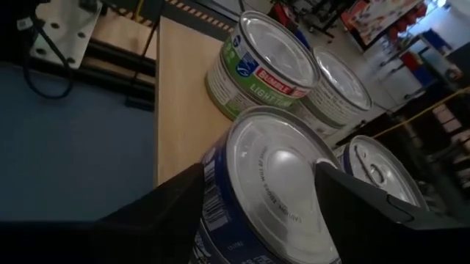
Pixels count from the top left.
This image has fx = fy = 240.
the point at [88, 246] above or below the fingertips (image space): Below
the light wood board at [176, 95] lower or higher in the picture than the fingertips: Higher
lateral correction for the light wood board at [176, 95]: Left 0.060 m
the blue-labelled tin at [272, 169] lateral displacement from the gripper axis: Right 0.005 m
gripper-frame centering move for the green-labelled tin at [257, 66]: Right 0.004 m / up 0.040 m
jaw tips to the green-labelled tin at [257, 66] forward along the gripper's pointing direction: 0.084 m
